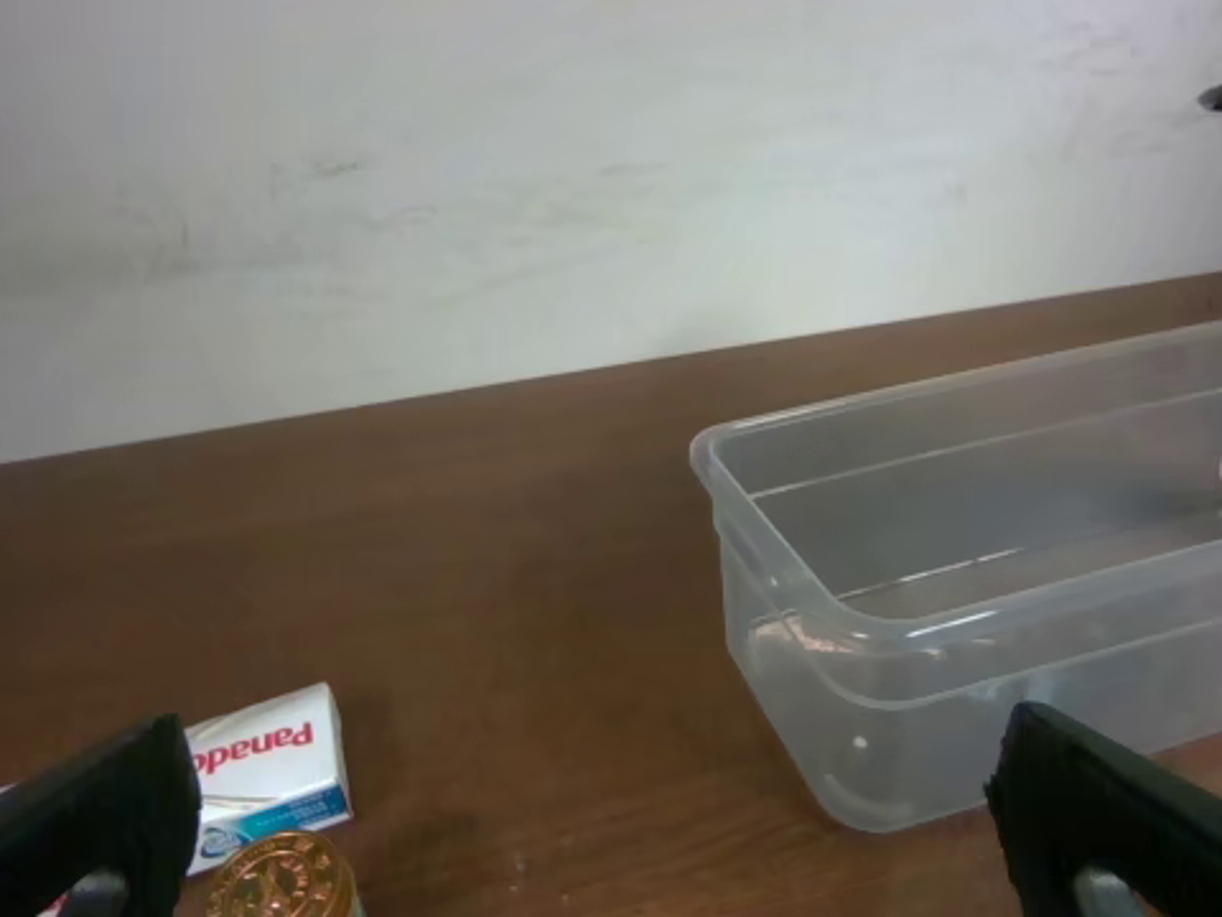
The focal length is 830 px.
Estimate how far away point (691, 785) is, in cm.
29.8
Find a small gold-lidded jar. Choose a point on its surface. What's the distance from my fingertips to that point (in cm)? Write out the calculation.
Where the fingertips would meet: at (594, 753), depth ≈ 9.5 cm
Small gold-lidded jar: at (286, 877), depth ≈ 22.1 cm
Forward = object depth − fingertip depth = 22.1 − 9.5 = 12.6 cm
Right of the fingertips ≈ -8.4 cm
Down from the fingertips ≈ 7.8 cm
Straight-line distance = √(forward² + right² + down²) = √(12.6² + (-8.4)² + 7.8²) = 17.0 cm
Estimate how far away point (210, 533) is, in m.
0.478
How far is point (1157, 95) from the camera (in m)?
0.628
